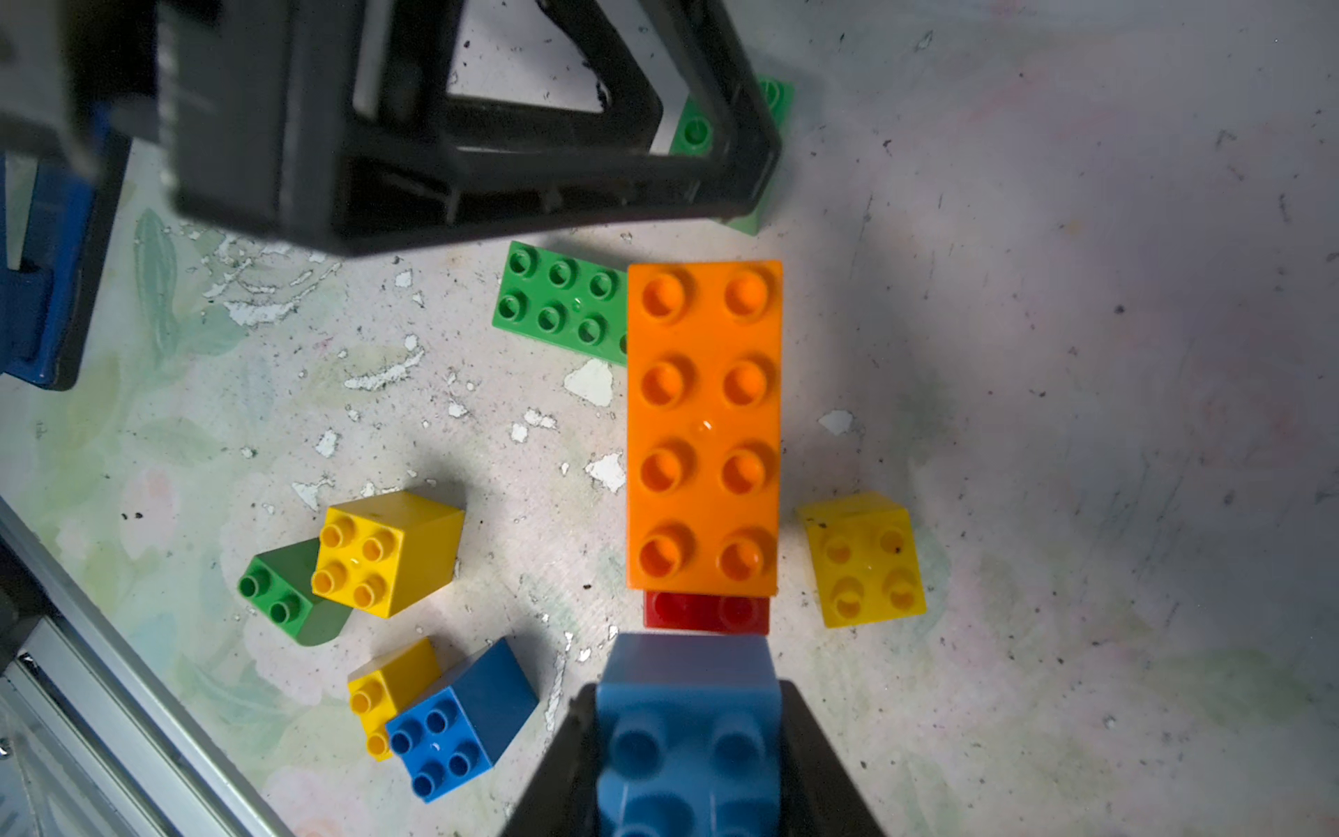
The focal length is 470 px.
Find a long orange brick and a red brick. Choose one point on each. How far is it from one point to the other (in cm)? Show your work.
Long orange brick: pixel (703, 427), depth ≈ 9.4 cm
Red brick: pixel (706, 613), depth ≈ 10.7 cm
Difference in the image plane ≈ 3.9 cm
Depth difference = 10.7 − 9.4 = 1.3 cm
Total distance = √(difference in the image plane² + depth difference²) = √(3.9² + 1.3²) = 4.1 cm
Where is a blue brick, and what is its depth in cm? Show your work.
Position in the image: (688, 733)
Edges: (597, 734), (782, 734)
Size in the image = 782 − 597 = 185 px
Physical size ≈ 3.1 cm
Distance from the camera = focal length × physical size / size in the image = 470 × 3.1 / 185 = 7.9 cm
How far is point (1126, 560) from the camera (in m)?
0.177
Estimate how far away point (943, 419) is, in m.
0.183
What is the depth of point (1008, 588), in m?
0.182
